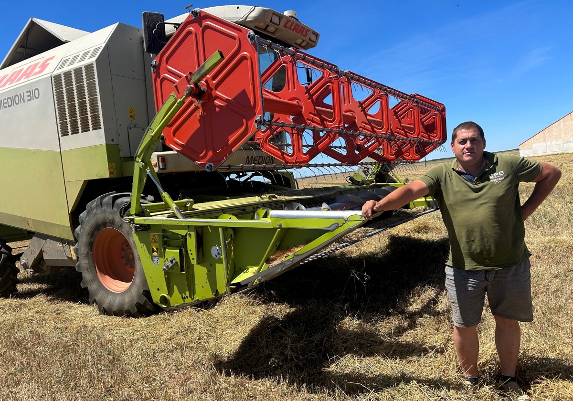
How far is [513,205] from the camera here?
7.34 feet

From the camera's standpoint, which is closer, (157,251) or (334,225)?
(334,225)

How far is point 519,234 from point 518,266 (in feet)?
0.58

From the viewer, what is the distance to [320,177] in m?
4.96

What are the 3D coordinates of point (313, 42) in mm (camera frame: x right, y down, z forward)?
(323, -1891, 4898)

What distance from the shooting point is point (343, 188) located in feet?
16.5

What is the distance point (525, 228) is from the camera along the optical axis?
221 inches

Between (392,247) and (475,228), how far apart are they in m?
3.11

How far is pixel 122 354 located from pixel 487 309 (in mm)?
2859

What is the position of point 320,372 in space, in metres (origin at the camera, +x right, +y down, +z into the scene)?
(0.23, 1.15, 2.74)

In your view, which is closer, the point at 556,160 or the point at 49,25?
the point at 49,25

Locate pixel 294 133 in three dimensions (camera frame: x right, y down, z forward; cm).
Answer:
(9, -73, 445)

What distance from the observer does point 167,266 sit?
323 centimetres

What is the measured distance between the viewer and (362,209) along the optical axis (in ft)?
7.43

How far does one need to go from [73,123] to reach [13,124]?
3.69 ft

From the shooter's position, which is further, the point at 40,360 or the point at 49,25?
the point at 49,25

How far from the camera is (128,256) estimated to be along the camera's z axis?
406cm

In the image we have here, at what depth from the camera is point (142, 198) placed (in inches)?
144

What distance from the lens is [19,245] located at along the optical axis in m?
9.27

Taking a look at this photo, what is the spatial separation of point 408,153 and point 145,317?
406 cm

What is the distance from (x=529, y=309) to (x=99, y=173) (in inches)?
152

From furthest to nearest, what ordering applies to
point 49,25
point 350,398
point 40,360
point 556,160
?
1. point 556,160
2. point 49,25
3. point 40,360
4. point 350,398

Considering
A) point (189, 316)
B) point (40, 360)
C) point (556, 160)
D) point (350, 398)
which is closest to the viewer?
point (350, 398)
